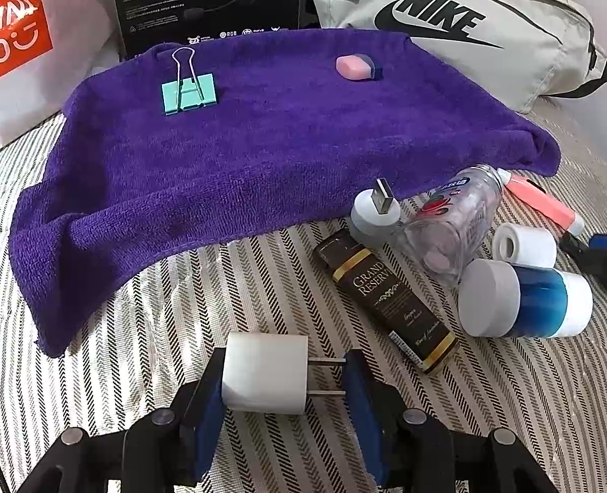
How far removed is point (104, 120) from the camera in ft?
0.661

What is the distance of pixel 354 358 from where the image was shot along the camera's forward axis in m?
0.104

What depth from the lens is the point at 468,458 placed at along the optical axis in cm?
5.8

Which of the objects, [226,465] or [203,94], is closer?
[226,465]

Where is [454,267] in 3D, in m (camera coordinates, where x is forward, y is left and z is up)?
(0.136, -0.072, -0.008)

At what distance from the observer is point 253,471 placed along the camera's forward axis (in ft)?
0.310

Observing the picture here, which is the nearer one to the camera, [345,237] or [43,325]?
[43,325]

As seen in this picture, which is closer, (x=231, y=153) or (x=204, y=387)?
(x=204, y=387)

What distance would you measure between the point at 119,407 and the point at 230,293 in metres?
0.074

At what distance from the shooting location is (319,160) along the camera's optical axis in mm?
138

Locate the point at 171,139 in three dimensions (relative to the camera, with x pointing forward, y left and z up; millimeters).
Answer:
(197, 91, 77)

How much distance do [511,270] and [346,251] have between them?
0.255 feet

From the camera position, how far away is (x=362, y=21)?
0.978 feet

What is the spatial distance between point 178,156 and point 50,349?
0.455ft

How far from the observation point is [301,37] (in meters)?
0.267

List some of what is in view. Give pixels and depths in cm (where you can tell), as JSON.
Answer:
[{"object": "pink-and-blue eraser", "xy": [359, 67], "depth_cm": 25.1}, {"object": "purple towel", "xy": [267, 143], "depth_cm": 19.5}, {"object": "grey USB adapter", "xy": [377, 212], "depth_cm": 14.3}, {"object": "white shopping bag", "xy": [18, 42]}, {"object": "clear bottle", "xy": [456, 225]}, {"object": "brown box", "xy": [387, 301], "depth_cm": 13.1}]

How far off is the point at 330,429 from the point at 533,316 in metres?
0.102

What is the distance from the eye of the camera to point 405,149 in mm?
151
